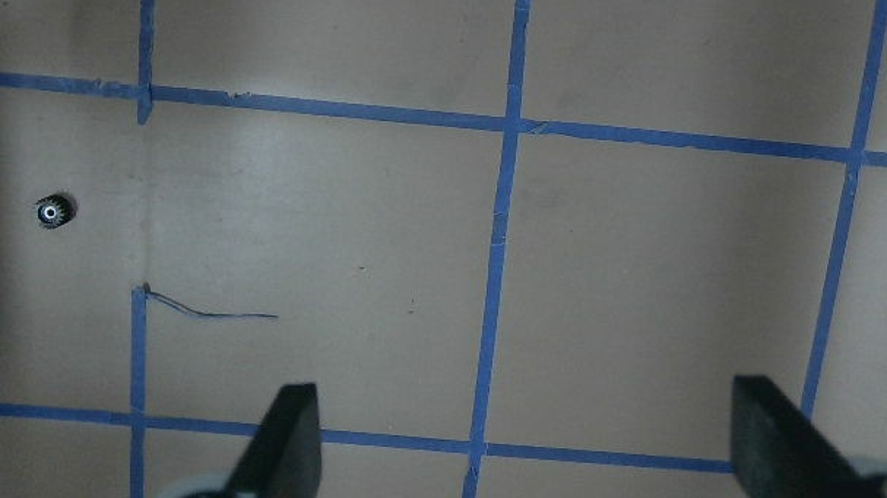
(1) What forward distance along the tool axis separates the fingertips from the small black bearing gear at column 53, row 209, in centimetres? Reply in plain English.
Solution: Along the gripper's pointing direction, the small black bearing gear at column 53, row 209 lies ahead of the fingertips by 29.2 centimetres.
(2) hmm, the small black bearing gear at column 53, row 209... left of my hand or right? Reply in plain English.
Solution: Horizontally, the small black bearing gear at column 53, row 209 is offset from the gripper to the left.
